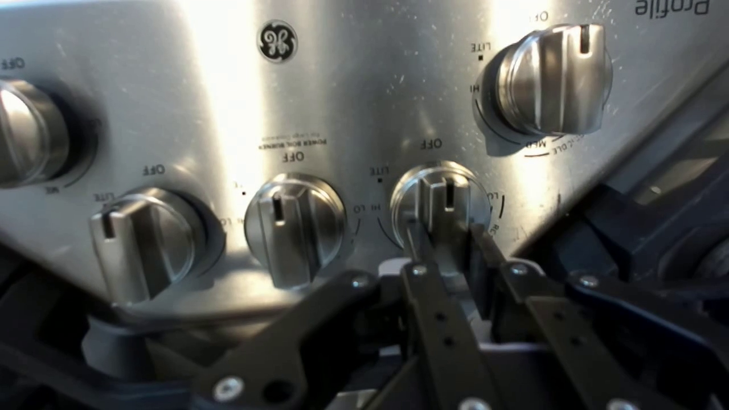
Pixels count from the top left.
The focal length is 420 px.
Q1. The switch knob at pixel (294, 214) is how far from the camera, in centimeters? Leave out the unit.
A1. 15.3

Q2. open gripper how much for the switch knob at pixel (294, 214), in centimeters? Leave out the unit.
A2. 4.2

